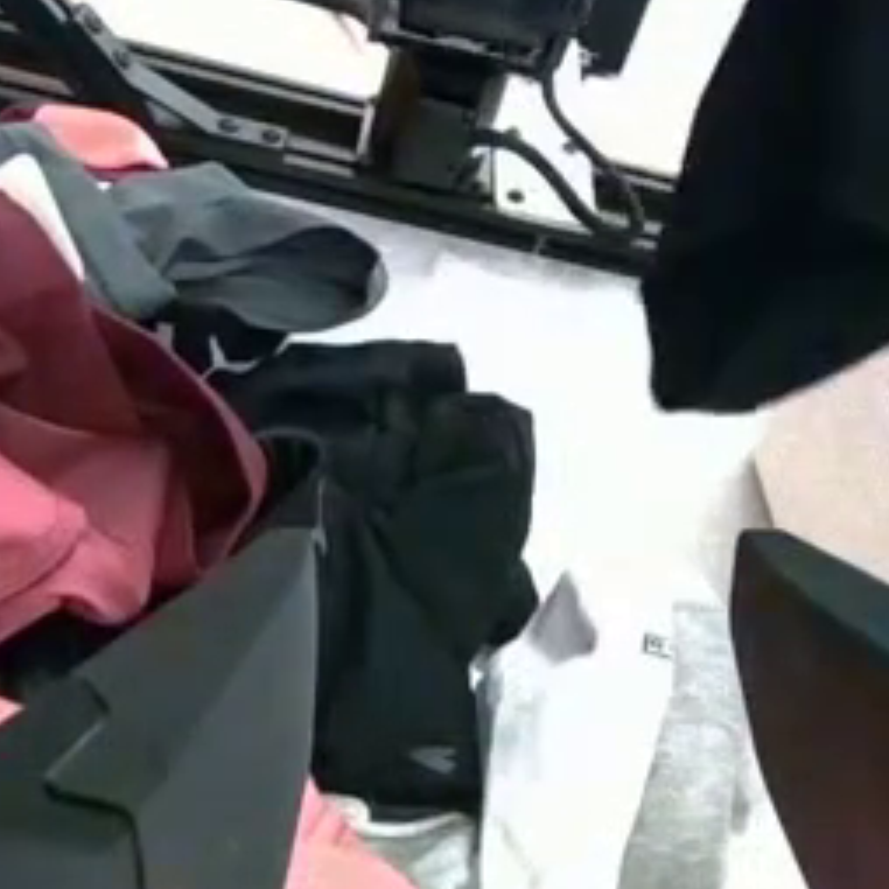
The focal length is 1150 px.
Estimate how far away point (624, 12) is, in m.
2.03
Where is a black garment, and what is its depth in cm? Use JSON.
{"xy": [432, 442], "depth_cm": 38.8}
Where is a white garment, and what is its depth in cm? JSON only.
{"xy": [579, 677], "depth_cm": 32.8}
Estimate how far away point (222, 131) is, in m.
0.52
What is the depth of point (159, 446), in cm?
31.4
